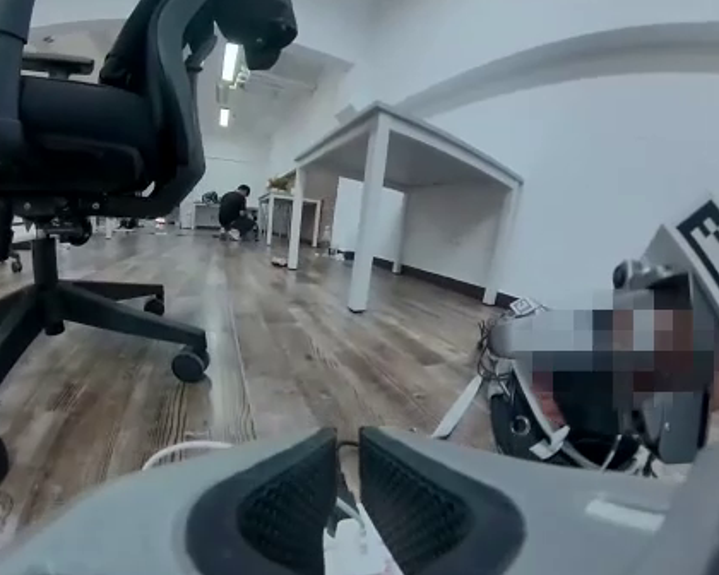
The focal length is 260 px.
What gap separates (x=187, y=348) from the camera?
40.5 cm

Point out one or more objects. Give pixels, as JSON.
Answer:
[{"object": "white table", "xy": [403, 173]}, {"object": "strip", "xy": [355, 555]}]

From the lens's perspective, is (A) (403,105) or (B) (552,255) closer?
(B) (552,255)

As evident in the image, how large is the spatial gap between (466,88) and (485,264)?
1.292 metres

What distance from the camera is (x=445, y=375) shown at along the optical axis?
570 mm

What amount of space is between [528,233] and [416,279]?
0.876m

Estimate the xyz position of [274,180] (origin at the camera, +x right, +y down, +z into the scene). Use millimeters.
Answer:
(-1280, -1653, 3709)

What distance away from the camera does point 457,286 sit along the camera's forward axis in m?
1.693

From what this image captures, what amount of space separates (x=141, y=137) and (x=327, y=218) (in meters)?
3.497

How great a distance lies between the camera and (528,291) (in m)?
1.291

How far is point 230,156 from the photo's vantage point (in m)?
5.358

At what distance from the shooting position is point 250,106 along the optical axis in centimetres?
460.5

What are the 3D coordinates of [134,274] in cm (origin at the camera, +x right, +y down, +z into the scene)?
(-114.8, -8.4, 106.5)

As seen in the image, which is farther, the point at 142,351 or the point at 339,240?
the point at 339,240

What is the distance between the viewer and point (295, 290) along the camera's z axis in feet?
3.891

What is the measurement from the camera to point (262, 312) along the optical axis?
823 mm

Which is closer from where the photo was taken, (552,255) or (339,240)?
(552,255)

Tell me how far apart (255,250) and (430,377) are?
2.493 m
